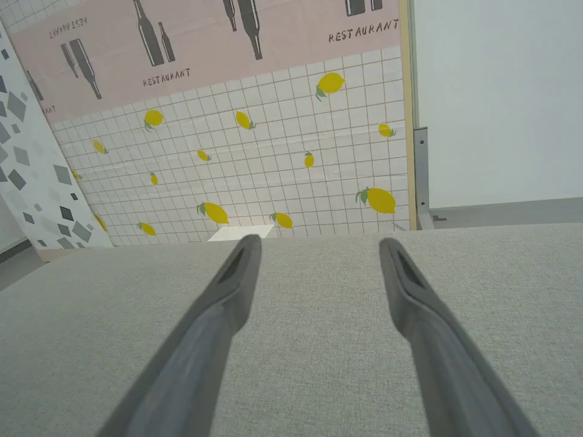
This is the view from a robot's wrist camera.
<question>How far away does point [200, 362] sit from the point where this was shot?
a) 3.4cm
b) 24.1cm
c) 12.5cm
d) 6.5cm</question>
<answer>d) 6.5cm</answer>
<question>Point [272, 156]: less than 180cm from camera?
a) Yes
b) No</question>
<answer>a) Yes</answer>
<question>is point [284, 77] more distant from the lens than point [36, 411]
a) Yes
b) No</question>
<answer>a) Yes</answer>
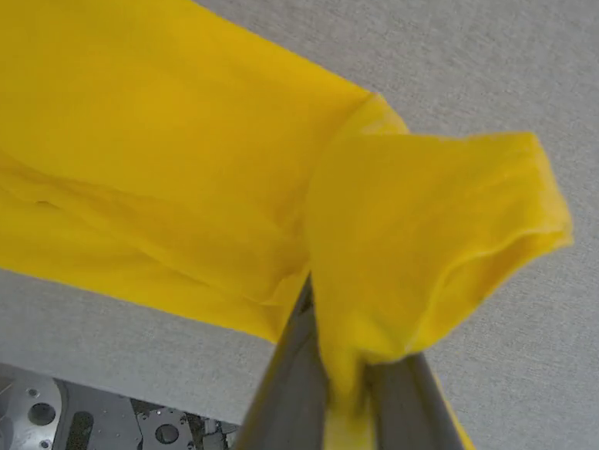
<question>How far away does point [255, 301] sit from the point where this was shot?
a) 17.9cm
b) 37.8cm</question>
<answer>a) 17.9cm</answer>
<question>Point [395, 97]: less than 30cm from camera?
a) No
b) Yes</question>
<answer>b) Yes</answer>
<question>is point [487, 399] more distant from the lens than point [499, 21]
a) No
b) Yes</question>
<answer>b) Yes</answer>
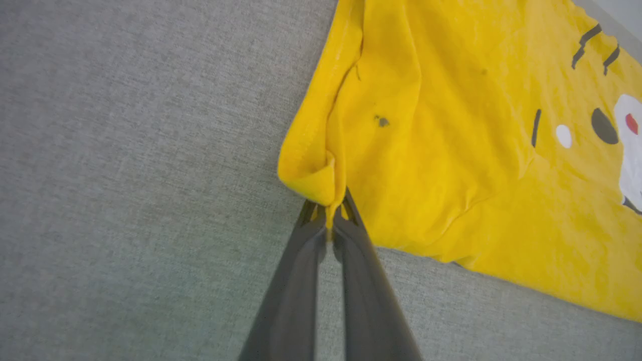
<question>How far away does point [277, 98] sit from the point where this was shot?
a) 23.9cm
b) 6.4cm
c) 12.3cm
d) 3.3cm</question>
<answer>c) 12.3cm</answer>
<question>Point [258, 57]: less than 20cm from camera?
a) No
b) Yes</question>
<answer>b) Yes</answer>
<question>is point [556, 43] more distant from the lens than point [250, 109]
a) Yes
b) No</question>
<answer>a) Yes</answer>
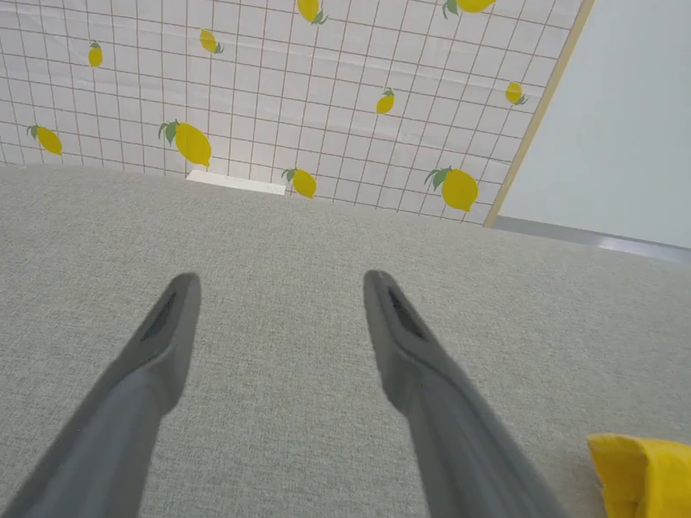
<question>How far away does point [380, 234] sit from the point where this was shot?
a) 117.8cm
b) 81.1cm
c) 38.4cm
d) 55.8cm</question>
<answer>c) 38.4cm</answer>
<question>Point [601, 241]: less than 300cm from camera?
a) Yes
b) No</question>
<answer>a) Yes</answer>
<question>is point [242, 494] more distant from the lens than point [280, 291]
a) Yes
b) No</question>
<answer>b) No</answer>
